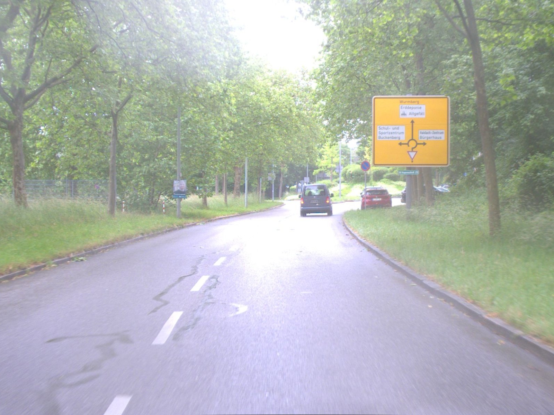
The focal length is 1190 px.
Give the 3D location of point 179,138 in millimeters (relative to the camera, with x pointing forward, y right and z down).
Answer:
(58733, -4799, -3392)

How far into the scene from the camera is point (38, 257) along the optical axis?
23.2m

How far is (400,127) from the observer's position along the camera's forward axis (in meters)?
42.4

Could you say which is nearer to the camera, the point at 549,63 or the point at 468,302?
the point at 468,302

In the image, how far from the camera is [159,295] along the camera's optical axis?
16.9 metres

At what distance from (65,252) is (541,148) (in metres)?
18.7

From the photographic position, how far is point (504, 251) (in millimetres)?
23738

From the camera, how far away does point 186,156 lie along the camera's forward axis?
63.1 meters

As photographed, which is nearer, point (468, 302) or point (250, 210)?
point (468, 302)

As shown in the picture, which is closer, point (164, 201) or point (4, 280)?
point (4, 280)

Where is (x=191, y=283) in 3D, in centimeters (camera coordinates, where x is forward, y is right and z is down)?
(1940, -139, 123)

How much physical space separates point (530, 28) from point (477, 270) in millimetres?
11835

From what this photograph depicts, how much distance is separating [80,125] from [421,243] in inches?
1224

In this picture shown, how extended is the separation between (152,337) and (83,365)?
6.10ft

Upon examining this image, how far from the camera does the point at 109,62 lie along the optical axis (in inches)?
1601

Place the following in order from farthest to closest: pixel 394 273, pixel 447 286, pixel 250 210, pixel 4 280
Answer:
1. pixel 250 210
2. pixel 394 273
3. pixel 4 280
4. pixel 447 286

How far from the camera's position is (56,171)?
60920mm

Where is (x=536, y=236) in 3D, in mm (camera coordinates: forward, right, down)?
(24513, 5383, 599)

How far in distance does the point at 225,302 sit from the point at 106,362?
5305 mm

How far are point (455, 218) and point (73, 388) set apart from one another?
96.7 ft

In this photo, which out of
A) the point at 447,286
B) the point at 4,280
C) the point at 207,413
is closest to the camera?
the point at 207,413

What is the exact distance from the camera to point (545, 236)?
83.6ft

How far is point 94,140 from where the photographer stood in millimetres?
53140
